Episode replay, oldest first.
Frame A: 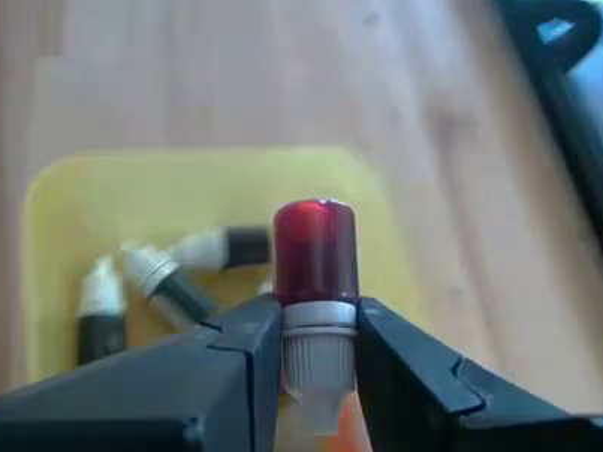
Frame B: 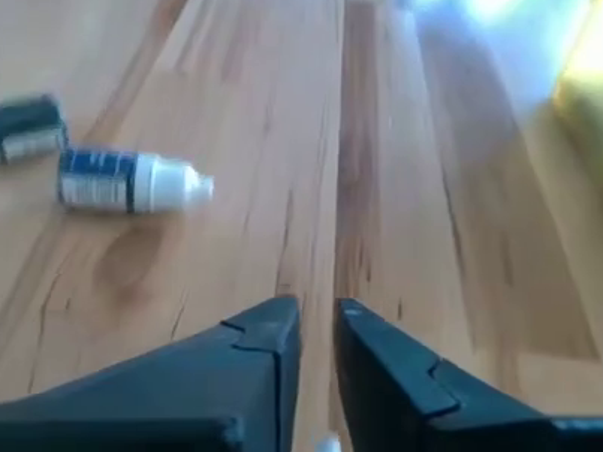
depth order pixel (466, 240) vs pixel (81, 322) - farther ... pixel (466, 240)
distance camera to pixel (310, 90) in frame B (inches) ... 9.1
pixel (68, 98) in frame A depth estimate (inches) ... 9.1
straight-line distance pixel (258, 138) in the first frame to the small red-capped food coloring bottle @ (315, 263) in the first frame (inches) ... 6.7
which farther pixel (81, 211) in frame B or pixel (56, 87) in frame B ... pixel (56, 87) in frame B
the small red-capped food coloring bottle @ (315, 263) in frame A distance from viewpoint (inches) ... 4.0
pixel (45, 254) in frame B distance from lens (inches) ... 5.8
